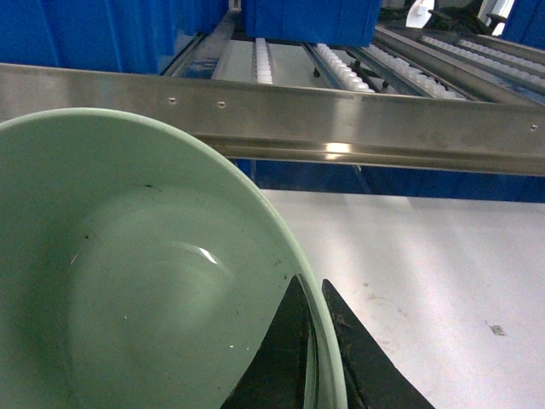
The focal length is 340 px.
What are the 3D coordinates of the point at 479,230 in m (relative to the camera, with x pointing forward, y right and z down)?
(0.547, 0.317, 0.031)

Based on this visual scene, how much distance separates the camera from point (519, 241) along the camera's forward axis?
21.32 inches

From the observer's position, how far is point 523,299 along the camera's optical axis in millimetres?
458

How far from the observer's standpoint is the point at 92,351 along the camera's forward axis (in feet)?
0.377

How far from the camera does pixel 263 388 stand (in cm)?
6.1

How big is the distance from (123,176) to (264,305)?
0.058 meters

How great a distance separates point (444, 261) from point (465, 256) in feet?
0.125

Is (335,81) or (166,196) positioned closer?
(166,196)

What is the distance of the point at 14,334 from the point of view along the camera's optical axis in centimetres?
10.6

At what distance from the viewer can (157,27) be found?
1.309ft

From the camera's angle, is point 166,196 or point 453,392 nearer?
point 166,196

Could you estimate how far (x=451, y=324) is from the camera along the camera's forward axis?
416 millimetres

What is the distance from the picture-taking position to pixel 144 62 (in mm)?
394

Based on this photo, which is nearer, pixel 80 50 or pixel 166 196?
pixel 166 196

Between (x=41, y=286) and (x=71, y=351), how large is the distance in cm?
2.4

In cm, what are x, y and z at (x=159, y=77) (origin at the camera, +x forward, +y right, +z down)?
(38.7, -14.0, -15.2)

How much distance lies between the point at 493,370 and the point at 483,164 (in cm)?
28.5

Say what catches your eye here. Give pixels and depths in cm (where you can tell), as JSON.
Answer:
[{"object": "green bowl", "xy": [146, 282], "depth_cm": 11.4}, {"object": "rollers", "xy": [341, 69], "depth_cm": 66.8}, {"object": "steel rail", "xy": [358, 128]}, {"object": "white worktop", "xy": [426, 256], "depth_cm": 49.3}, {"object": "blue bins", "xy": [311, 19]}]
